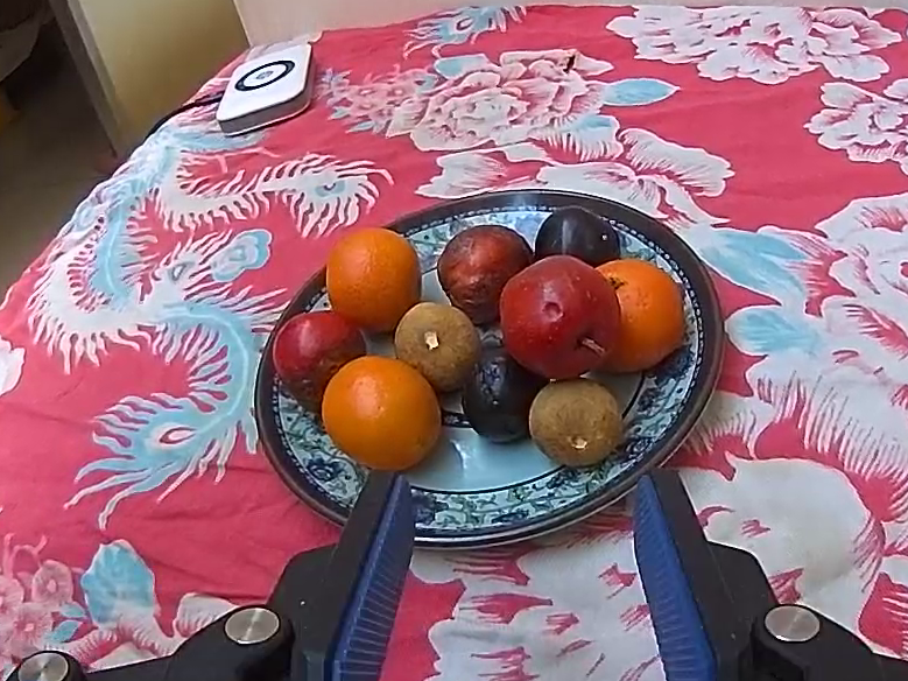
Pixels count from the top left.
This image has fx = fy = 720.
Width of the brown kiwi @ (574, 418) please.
2.4 centimeters.
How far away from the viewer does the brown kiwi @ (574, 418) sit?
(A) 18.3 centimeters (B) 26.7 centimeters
A
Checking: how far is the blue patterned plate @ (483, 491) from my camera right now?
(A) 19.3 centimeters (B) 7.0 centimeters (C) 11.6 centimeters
A
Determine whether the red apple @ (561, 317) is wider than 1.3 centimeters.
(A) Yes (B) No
A
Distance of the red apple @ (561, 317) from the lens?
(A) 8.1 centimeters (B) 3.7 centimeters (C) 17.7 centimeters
C
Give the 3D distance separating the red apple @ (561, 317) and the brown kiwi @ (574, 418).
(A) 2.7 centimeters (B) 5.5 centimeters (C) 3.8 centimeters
A
